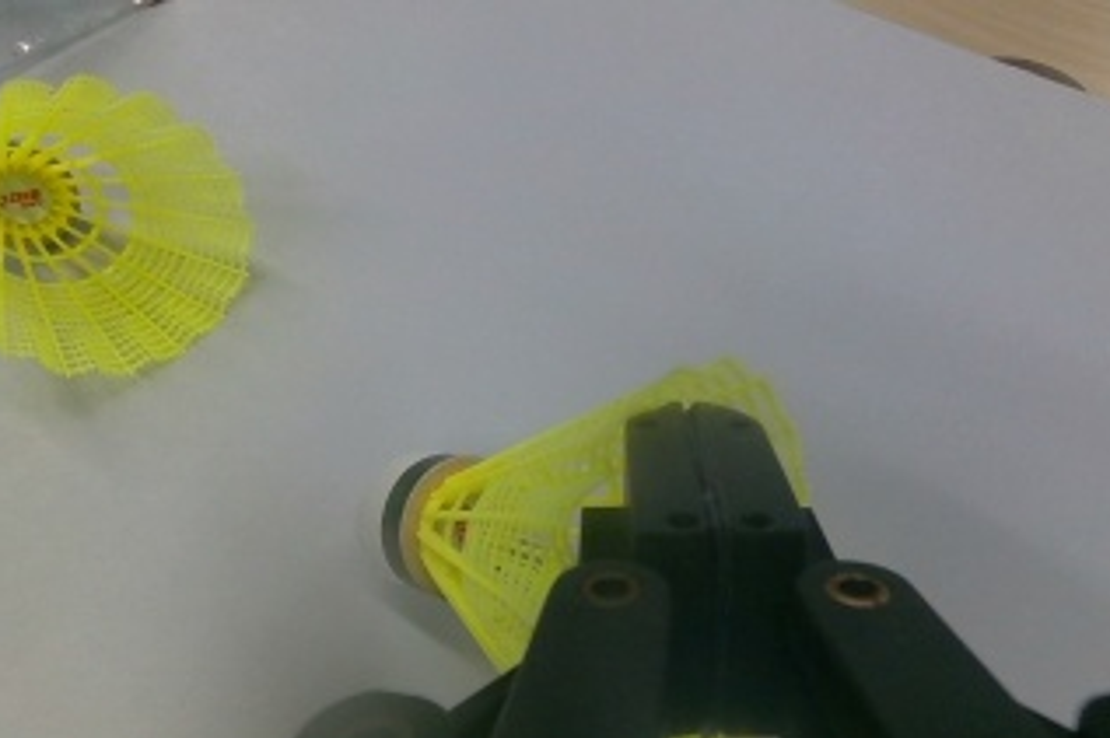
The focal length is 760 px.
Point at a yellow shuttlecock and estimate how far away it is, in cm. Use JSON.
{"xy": [82, 229], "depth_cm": 20.3}
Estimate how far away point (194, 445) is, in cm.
17.5
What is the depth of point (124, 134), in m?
0.176
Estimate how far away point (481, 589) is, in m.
0.128
